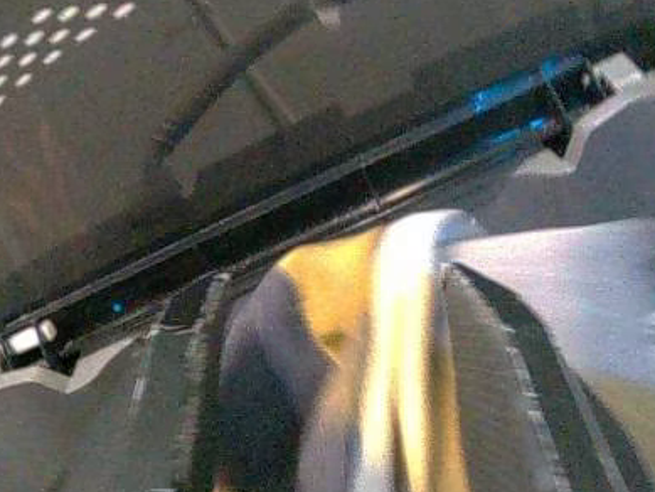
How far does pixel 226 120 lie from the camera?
323 mm

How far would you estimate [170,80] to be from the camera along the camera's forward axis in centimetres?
31.2

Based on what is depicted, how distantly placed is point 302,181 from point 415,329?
234 mm

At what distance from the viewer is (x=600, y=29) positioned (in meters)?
0.318

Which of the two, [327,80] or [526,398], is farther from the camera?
[327,80]

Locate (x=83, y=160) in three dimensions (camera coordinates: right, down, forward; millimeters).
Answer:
(-120, -42, 324)

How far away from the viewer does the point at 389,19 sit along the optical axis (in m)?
0.310

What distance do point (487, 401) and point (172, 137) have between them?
262 mm

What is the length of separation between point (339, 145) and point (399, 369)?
0.761 feet

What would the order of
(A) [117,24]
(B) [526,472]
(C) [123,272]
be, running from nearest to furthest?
(B) [526,472] < (A) [117,24] < (C) [123,272]

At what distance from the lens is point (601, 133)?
0.314 metres

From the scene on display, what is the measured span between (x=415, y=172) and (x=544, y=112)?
0.066 m

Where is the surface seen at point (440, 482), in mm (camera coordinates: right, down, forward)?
(16, 34, 103)

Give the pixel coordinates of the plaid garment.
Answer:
(362, 391)

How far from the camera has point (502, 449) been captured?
0.085 meters

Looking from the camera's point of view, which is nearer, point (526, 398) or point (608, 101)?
point (526, 398)

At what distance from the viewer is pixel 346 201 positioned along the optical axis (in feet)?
1.120

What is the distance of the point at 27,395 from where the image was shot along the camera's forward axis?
0.351 metres
